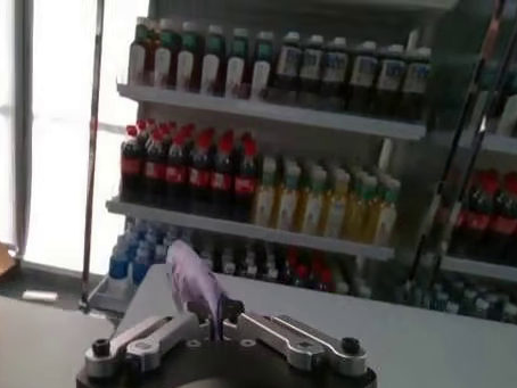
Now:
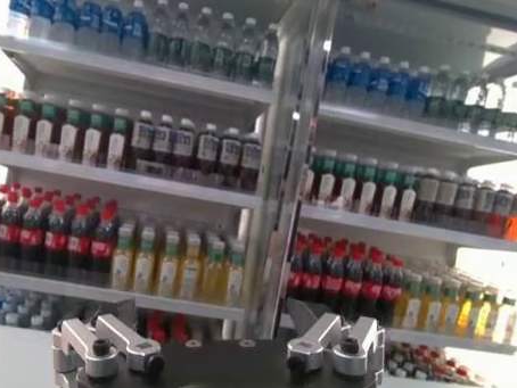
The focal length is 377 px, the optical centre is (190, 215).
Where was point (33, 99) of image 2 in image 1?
[172, 29]
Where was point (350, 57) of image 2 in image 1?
out of view
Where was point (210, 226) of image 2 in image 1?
[350, 158]
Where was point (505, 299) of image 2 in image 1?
out of view
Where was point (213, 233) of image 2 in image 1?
[358, 167]
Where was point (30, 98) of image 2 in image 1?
[169, 28]
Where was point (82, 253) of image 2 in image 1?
[226, 189]
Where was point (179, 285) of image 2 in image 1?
[324, 222]
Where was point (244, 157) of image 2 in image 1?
[407, 80]
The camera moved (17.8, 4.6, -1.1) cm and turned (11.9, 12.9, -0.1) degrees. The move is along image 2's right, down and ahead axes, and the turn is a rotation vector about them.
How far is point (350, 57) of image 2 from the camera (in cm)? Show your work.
Match in image 1: out of view, so can't triangulate
Depth by eye ≈ 127.2 cm
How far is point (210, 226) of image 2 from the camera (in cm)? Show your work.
Match in image 1: (350, 158)
Lens distortion: small
Corrected for the turn = (350, 158) rotated by (-11.9, -12.9, 0.1) degrees = (256, 238)
Shift in x = 256 - 210 = 46 px
Pixels from centre = 256 - 190 = 66 px
Depth = (focal length * move right - pixels from centre * move ahead) / shift = (377 * 17.8 - 66 * (-1.1)) / 46 = (6710.6 - (-72.6)) / 46 = 6783.2 / 46 = 147.5 cm
